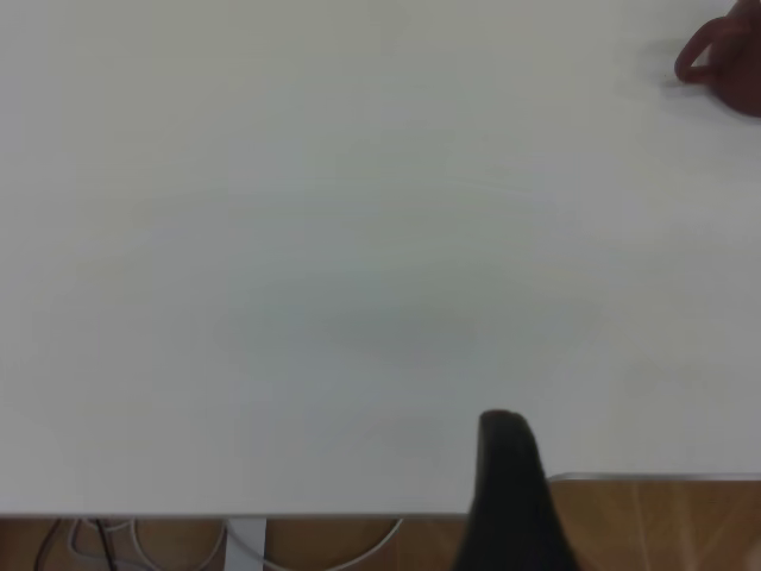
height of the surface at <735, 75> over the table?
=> It's 2.7 cm up.
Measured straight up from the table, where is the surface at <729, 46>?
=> It's 5.0 cm up.
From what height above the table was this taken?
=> The camera is at 46.2 cm.
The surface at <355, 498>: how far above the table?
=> It's 0.0 cm up.
